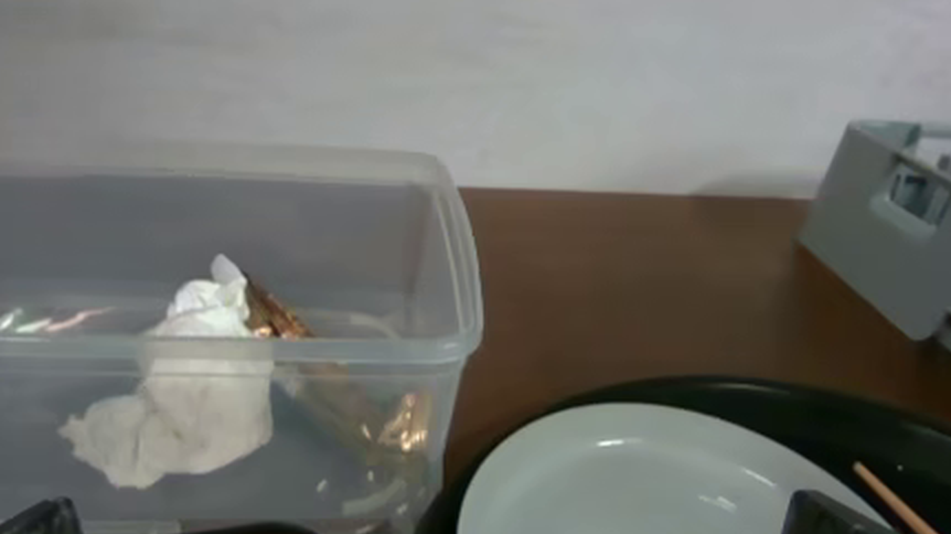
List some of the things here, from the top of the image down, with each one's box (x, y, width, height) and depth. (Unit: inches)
crumpled white tissue: [60, 256, 214, 232]; 9.9 in
brown plastic wrapper: [247, 274, 183, 200]; 10.4 in

